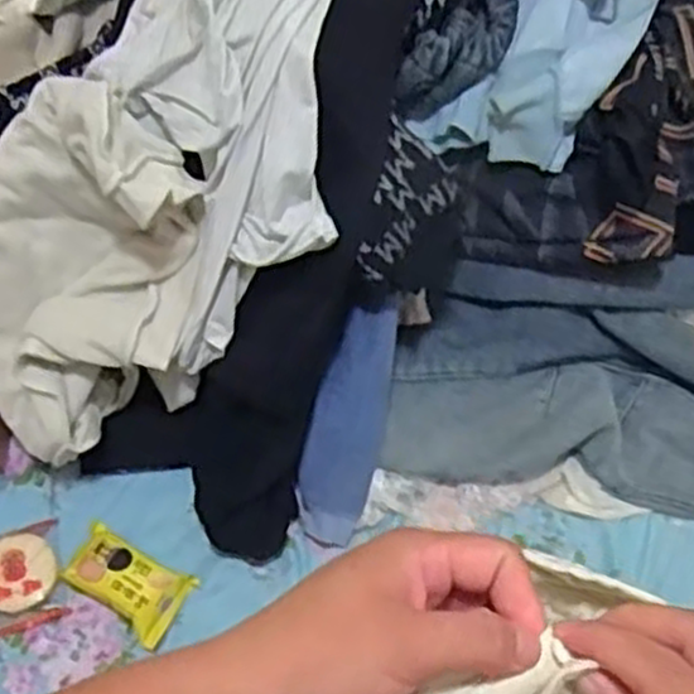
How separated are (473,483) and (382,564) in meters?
0.609

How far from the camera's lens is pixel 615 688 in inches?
11.34

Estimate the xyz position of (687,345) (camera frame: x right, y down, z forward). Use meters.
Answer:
(0.332, -0.001, 0.912)

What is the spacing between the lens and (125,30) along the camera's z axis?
2.897 feet

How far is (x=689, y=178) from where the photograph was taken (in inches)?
34.54

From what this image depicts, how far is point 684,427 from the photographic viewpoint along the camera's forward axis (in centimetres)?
90.3

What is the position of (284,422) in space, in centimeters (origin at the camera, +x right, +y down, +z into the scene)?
(-5.8, 7.1, 87.2)

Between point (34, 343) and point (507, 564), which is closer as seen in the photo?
point (507, 564)

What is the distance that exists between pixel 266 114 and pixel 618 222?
322mm

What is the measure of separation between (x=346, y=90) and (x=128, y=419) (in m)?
0.388

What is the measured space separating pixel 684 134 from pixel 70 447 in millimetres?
620

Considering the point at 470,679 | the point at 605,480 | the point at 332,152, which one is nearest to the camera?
the point at 470,679

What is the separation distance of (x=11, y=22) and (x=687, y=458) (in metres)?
0.843

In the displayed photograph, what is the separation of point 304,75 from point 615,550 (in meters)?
0.526

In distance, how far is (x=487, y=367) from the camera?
0.936 m

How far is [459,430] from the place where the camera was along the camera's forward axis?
0.916m

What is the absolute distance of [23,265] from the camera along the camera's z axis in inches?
33.93

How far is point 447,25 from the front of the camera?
84.3cm

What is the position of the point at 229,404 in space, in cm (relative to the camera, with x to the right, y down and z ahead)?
(-11.0, 5.5, 87.9)

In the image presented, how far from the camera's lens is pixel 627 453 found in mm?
888

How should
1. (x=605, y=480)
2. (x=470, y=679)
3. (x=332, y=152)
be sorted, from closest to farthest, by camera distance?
1. (x=470, y=679)
2. (x=332, y=152)
3. (x=605, y=480)

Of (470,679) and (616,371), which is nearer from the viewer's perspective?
(470,679)
